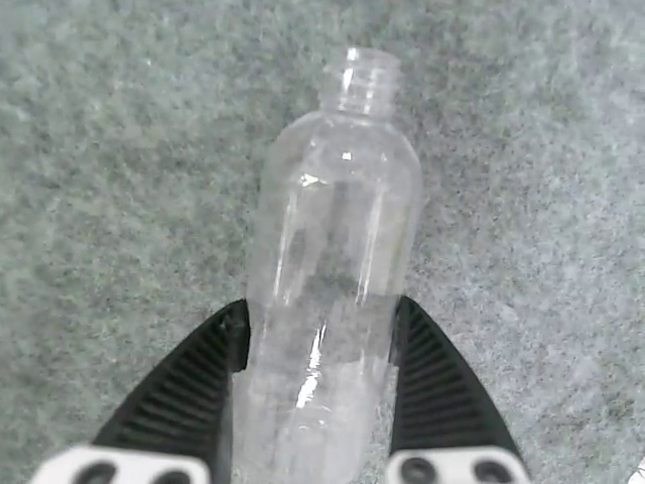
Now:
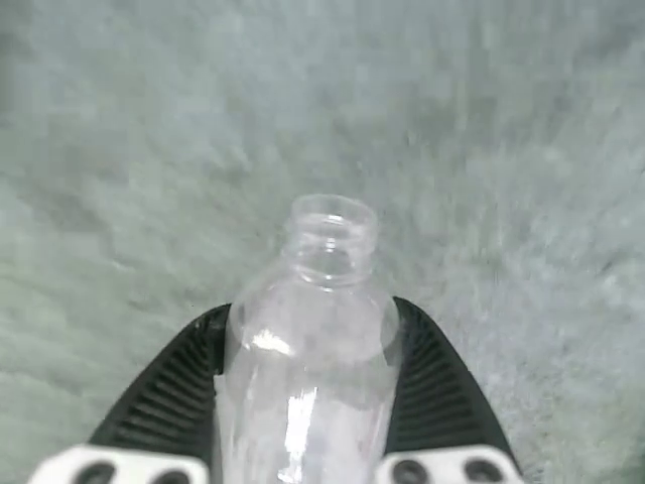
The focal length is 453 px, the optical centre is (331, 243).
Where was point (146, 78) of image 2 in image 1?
out of view
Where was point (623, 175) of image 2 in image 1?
out of view
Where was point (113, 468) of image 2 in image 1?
on the gripper
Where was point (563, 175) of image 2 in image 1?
out of view
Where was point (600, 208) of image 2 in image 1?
out of view
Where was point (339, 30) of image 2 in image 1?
out of view
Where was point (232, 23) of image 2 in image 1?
out of view
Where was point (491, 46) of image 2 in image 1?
out of view
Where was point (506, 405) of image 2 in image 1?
[583, 310]
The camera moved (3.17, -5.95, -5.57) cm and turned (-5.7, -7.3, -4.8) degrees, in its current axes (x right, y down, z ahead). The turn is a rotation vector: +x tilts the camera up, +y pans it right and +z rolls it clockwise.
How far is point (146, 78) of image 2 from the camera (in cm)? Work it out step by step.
Match in image 1: out of view, so can't triangulate
Depth by eye ~ 15.8 cm
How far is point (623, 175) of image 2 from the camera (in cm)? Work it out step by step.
Match in image 1: out of view, so can't triangulate
Depth by eye ~ 17.9 cm
